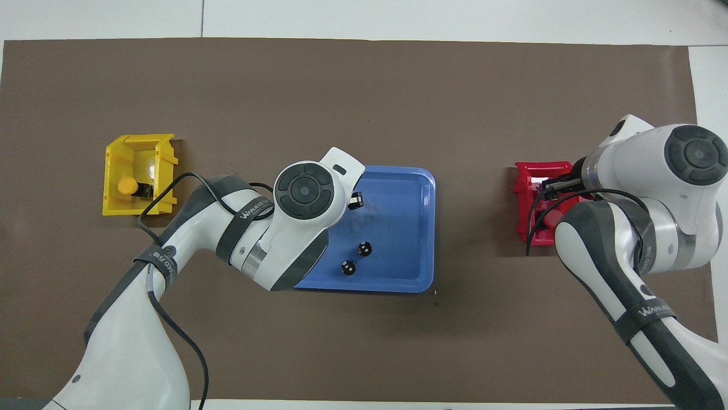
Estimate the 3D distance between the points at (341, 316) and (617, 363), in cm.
58.8
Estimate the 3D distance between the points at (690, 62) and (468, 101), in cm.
51.5
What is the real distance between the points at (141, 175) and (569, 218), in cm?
83.9
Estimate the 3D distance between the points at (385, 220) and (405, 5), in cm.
50.6
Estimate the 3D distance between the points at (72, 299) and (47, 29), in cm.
63.3
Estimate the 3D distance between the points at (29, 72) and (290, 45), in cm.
60.5
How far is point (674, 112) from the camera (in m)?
0.88
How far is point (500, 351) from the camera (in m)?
0.82
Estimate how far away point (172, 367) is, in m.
0.37
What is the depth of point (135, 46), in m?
0.90
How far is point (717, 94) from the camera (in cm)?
88.3
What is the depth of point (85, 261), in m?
0.84
